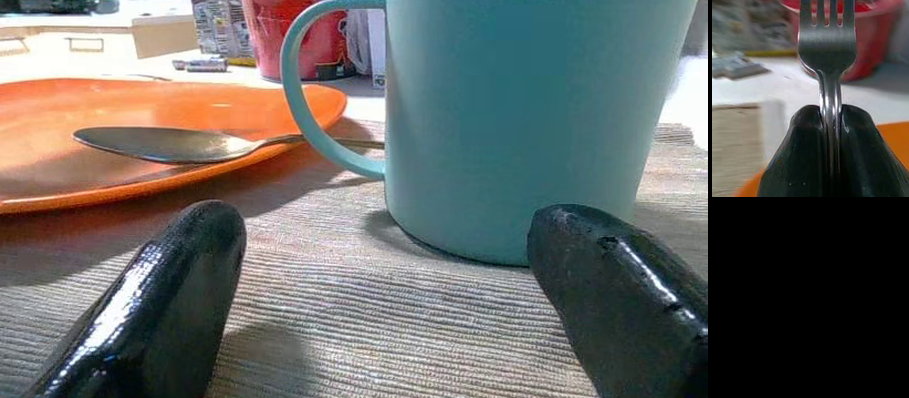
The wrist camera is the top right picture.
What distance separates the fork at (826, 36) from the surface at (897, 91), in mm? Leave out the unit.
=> 182
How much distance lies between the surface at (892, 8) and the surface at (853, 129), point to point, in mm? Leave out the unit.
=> 219
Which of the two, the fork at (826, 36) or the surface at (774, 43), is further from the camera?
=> surface at (774, 43)
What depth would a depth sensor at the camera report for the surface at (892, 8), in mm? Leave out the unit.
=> 260
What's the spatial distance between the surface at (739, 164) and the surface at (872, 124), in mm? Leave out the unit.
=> 158
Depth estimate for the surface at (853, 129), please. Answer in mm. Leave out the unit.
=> 77
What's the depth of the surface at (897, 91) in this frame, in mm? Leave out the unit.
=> 280
